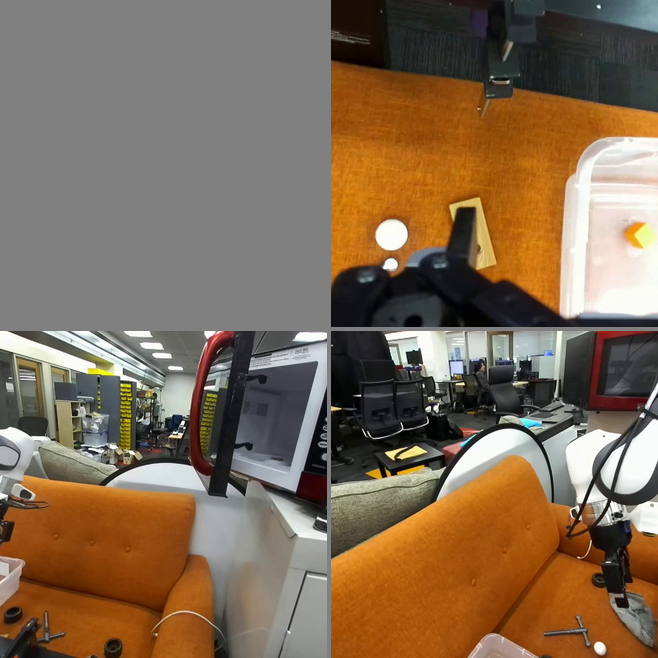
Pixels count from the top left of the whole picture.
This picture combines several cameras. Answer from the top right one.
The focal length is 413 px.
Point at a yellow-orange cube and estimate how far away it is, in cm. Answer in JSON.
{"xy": [640, 234], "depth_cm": 54.1}
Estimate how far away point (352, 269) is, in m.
0.108
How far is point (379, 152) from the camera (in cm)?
51.1
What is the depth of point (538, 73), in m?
1.063
